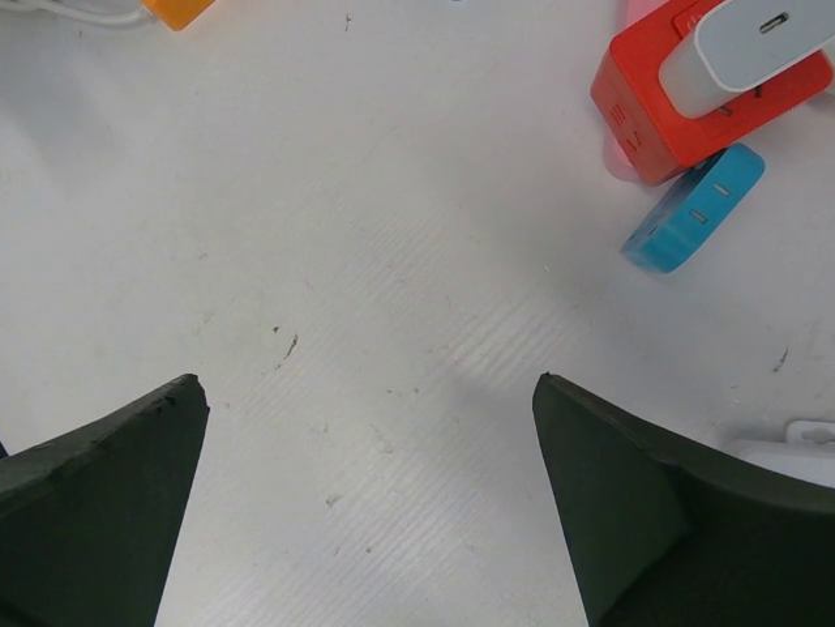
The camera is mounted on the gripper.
Prompt: Is the white adapter at (x=754, y=35) sitting left or right of the fingertips?
[A] right [B] left
Response: A

Prompt: Give the along-axis distance from the fingertip plane to the white adapter at (x=754, y=35).
[A] 0.093 metres [B] 0.051 metres
Response: A

